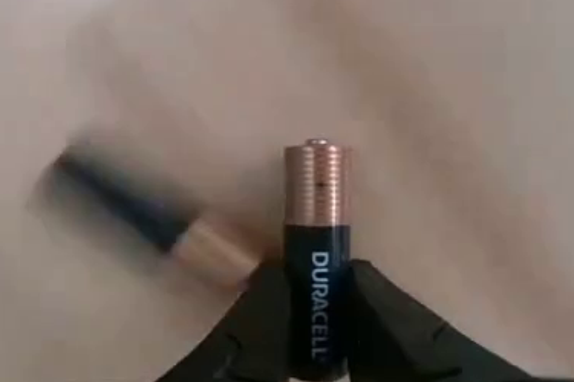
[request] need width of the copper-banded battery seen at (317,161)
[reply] Roughly 1.2 cm
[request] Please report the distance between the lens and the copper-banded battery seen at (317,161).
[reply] Roughly 10.0 cm
